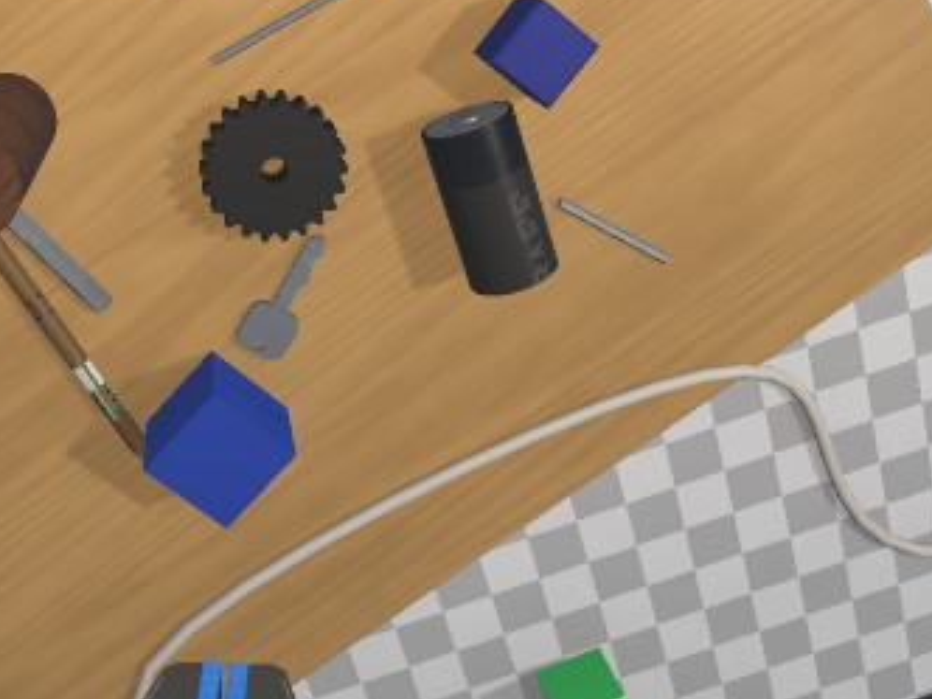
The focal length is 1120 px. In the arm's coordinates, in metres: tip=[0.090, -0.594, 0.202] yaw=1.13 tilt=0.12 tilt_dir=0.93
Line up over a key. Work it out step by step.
Key: at (276, 313)
Where the gripper would land: (201, 171)
Offset right in the image ≈ 0.027 m
Offset up in the image ≈ -0.057 m
Image right, in the arm's axes = (cos(yaw), sin(yaw)) = (cos(1.13), sin(1.13)) = (0.427, 0.904)
Image up, in the arm's axes = (-sin(yaw), cos(yaw)) = (-0.904, 0.427)
Move = offset right × image right + offset up × image up = 0.027 × (0.427, 0.904) + (-0.057) × (-0.904, 0.427) = (0.063, 0.000) m
Target = tip + move = (0.090, -0.594) + (0.063, 0.000) = (0.153, -0.594) m
Distance to move = √(0.063² + 0.000²) = 0.063 m
Lined up before moving (within 0.02 m)? 0.063 ≥ 0.02, so no
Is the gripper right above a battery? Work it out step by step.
Battery: at (489, 197)
Where the gripper would land: (201, 171)
Offset right in the image ≈ 0.097 m
Offset up in the image ≈ -0.006 m
Image right, in the arm's axes = (cos(yaw), sin(yaw)) = (cos(1.13), sin(1.13)) = (0.427, 0.904)
Image up, in the arm's axes = (-sin(yaw), cos(yaw)) = (-0.904, 0.427)
Move = offset right × image right + offset up × image up = 0.097 × (0.427, 0.904) + (-0.006) × (-0.904, 0.427) = (0.047, 0.085) m
Target = tip + move = (0.090, -0.594) + (0.047, 0.085) = (0.137, -0.509) m
Distance to move = √(0.047² + 0.085²) = 0.097 m
Lined up (within 0.02 m)? 0.097 ≥ 0.02, so no
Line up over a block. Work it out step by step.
Block: at (217, 442)
Where the gripper would land: (201, 171)
Offset right in the image ≈ 0.005 m
Offset up in the image ≈ -0.092 m
Image right, in the arm's axes = (cos(yaw), sin(yaw)) = (cos(1.13), sin(1.13)) = (0.427, 0.904)
Image up, in the arm's axes = (-sin(yaw), cos(yaw)) = (-0.904, 0.427)
Move = offset right × image right + offset up × image up = 0.005 × (0.427, 0.904) + (-0.092) × (-0.904, 0.427) = (0.085, -0.035) m
Target = tip + move = (0.090, -0.594) + (0.085, -0.035) = (0.175, -0.629) m
Distance to move = √(0.085² + (-0.035)²) = 0.092 m
Lined up before moving (within 0.02 m)? 0.092 ≥ 0.02, so no
